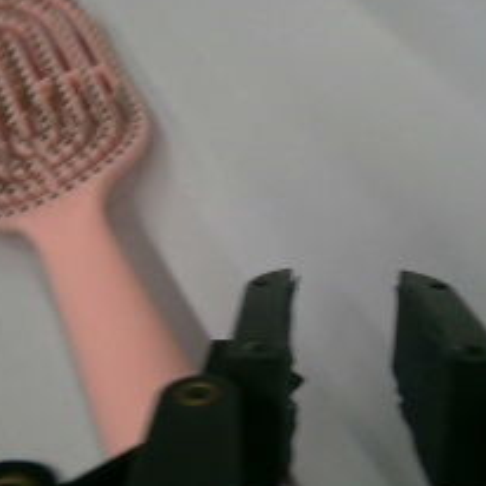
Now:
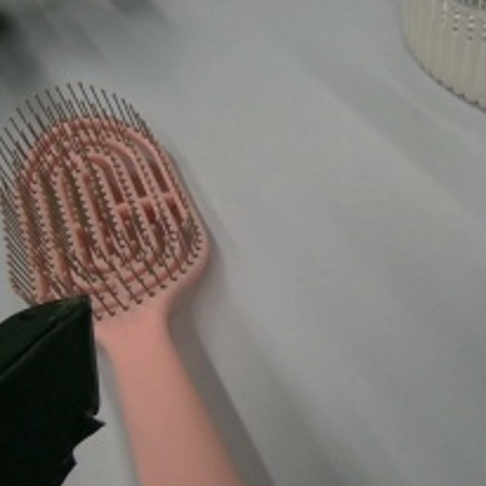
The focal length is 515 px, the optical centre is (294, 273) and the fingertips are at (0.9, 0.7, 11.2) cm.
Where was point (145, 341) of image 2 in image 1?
[79, 230]
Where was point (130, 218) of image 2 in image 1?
[54, 96]
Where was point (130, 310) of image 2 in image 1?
[60, 197]
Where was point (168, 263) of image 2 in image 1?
[101, 144]
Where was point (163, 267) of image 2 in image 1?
[96, 149]
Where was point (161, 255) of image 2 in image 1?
[93, 137]
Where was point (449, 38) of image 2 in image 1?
out of view
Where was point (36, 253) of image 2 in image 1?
out of view
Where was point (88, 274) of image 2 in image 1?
[8, 161]
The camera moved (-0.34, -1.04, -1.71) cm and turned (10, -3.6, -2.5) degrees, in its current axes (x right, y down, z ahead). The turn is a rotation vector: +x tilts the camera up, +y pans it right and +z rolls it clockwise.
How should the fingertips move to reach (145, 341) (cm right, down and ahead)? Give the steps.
In image 1: (79, 230)
Lens distortion: small
Without the rotation = (79, 230) rotated by (-10, 3.6, 2.5) degrees = (116, 312)
Parallax in x = 116 − 145 = -29 px
Pixels from centre = 116 − 294 = -178 px
Depth = (focal length × move right − pixels from centre × move ahead) / parallax = (515 × (-0.34) − (-178) × (-1.71)) / (-29) = (-175.1 − 304.38) / (-29) = -479.48 / (-29) = 16.5 cm
Right of the camera = (x − centre x) × depth / focal length = (145 − 294) × 16.5 / 515 = -4.8 cm
Down from the camera = (y − centre y) × depth / focal length = (341 − 273) × 16.5 / 515 = 2.2 cm
From the fingertips = (right, down, depth) − fingertips = (-4.8, 2.2, 16.5) − (0.9, 0.7, 11.2) = (-5.7, 1.5, 5.3) cm
Between the fingers? no
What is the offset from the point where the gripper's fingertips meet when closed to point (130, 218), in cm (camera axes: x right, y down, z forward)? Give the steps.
In image 1: (54, 96)
Lens distortion: small
Without the rotation = (54, 96) rotated by (-10, 3.6, 2.5) degrees = (107, 186)
Parallax in y = 186 − 218 = -32 px
Pixels from centre = 186 − 273 = -87 px
Depth = (focal length × move down − pixels from centre × move ahead) / parallax = (515 × (-1.04) − (-87) × (-1.71)) / (-32) = (-535.6 − 148.77) / (-32) = -684.37 / (-32) = 21.4 cm
Right of the camera = (x − centre x) × depth / focal length = (130 − 294) × 21.4 / 515 = -6.8 cm
Down from the camera = (y − centre y) × depth / focal length = (218 − 273) × 21.4 / 515 = -2.3 cm
From the fingertips = (right, down, depth) − fingertips = (-6.8, -2.3, 21.4) − (0.9, 0.7, 11.2) = (-7.7, -3.0, 10.2) cm
Between the fingers? no
